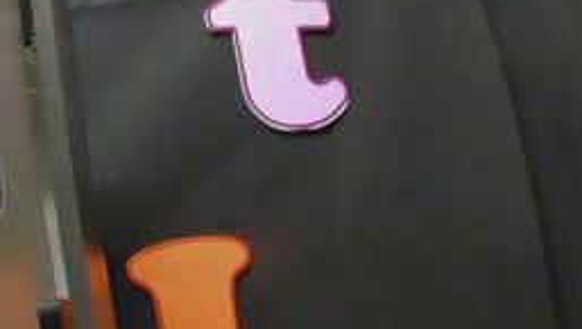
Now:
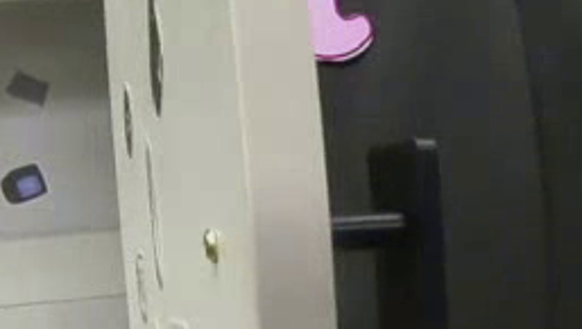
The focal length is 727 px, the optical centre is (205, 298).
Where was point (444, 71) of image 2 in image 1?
[429, 128]
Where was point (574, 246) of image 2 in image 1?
[581, 292]
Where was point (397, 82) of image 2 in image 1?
[380, 146]
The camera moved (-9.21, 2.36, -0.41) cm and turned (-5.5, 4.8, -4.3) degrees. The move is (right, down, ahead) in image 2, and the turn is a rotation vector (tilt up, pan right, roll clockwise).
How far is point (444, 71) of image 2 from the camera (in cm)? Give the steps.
Same point in image 1: (429, 128)
Lens distortion: too large to triangulate
Estimated depth ≈ 97.2 cm
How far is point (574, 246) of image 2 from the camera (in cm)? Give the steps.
Same point in image 1: (581, 292)
Lens distortion: too large to triangulate
Estimated depth ≈ 101.3 cm
